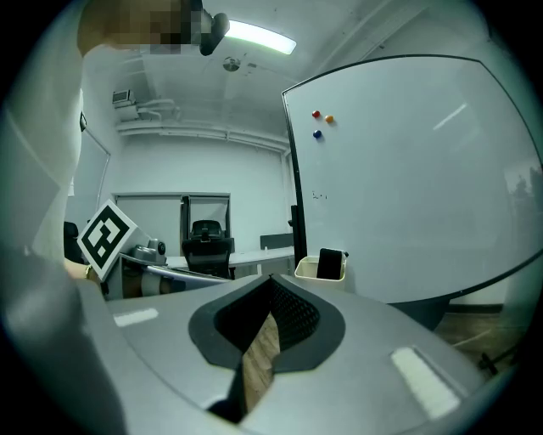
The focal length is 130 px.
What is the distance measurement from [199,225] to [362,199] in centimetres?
137.0

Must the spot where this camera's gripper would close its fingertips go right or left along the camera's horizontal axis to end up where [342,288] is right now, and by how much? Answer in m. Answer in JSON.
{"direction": "right", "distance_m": 0.164}

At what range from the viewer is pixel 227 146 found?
2.224 m

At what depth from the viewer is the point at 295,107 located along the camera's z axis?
44.4 cm

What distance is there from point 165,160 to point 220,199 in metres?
1.216

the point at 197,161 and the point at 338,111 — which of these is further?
the point at 197,161

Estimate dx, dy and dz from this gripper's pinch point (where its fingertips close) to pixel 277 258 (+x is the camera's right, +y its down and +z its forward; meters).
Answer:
(0.084, 0.572, 1.643)

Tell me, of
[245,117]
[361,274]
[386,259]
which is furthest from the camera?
[245,117]

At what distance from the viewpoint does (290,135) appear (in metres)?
0.451

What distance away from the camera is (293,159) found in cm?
43.9

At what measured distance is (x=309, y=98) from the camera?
40.8 centimetres

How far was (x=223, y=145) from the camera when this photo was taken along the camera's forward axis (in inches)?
86.14

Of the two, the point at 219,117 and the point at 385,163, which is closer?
the point at 385,163

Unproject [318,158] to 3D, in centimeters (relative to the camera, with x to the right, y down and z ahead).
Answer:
(15.3, -18.2, 38.5)

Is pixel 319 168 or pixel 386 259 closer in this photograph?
pixel 386 259

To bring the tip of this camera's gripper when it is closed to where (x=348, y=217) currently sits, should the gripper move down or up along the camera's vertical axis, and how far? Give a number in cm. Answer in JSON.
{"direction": "up", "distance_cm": 4.3}

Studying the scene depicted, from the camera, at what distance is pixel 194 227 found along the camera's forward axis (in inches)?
48.75

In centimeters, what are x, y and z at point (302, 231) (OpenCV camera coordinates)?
(9.8, 5.5, 39.9)

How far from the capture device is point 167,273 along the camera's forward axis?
103 millimetres

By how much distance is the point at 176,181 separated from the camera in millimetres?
1841

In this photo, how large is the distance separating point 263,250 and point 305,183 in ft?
6.222

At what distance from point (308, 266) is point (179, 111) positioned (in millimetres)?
2730

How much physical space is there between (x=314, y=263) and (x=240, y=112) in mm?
2894

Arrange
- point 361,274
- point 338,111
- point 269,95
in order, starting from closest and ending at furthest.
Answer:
point 361,274 → point 338,111 → point 269,95

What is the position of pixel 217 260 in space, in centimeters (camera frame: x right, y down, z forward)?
(-59.4, 50.8, 130.7)

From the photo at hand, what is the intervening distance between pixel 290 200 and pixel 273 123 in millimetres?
1730

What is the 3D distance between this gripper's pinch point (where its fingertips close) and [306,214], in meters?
0.320
